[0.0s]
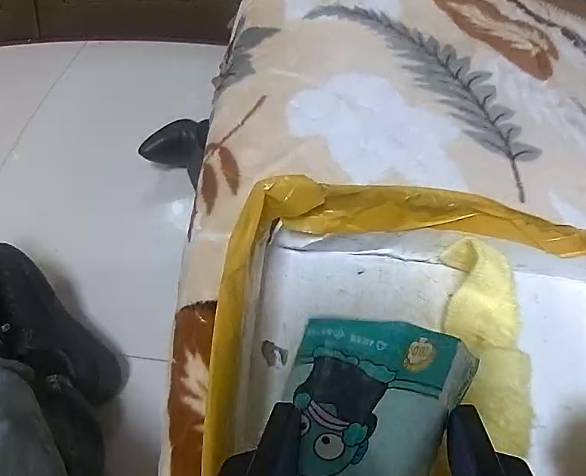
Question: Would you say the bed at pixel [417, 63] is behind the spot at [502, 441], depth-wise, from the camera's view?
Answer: Yes

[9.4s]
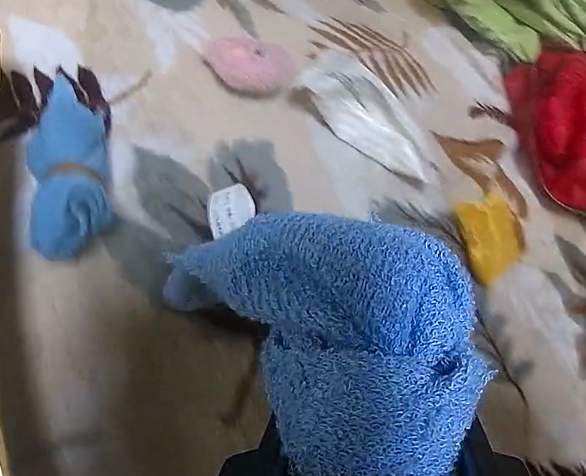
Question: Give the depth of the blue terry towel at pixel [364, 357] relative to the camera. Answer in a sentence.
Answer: The depth is 3.5 inches.

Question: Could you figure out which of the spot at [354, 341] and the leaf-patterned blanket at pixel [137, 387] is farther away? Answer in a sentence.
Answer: I'd go with the leaf-patterned blanket at pixel [137, 387].

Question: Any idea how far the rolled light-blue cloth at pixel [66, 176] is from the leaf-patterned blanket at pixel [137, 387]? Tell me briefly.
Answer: 3.5 inches or so.

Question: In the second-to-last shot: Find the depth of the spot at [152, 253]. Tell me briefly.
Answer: Looks like 27.4 inches.

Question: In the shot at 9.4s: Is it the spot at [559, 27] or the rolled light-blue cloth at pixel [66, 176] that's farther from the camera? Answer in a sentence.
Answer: The spot at [559, 27] is the more distant one.

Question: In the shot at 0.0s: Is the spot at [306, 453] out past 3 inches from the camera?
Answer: Yes

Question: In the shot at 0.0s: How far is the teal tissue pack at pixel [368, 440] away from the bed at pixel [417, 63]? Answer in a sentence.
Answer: They're about 11.2 inches apart.

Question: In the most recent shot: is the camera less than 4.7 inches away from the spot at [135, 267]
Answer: No

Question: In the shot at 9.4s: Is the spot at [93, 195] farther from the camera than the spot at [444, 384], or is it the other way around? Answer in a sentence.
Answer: I'd go with the spot at [93, 195].

